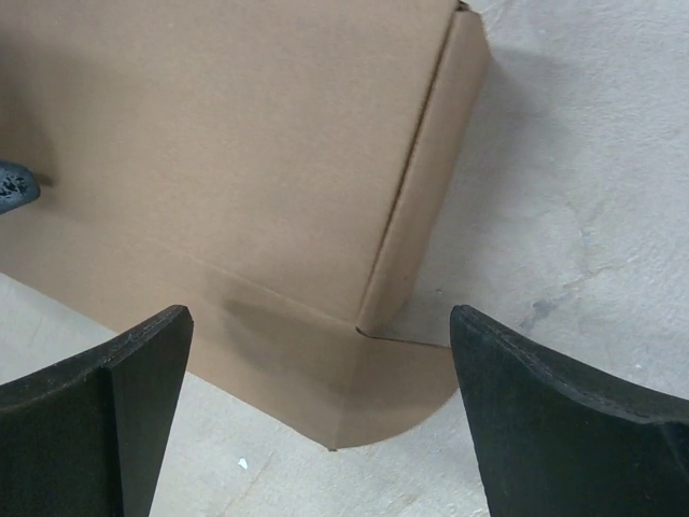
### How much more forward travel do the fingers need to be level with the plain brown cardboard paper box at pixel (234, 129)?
4.3 cm

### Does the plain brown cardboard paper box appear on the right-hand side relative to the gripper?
no

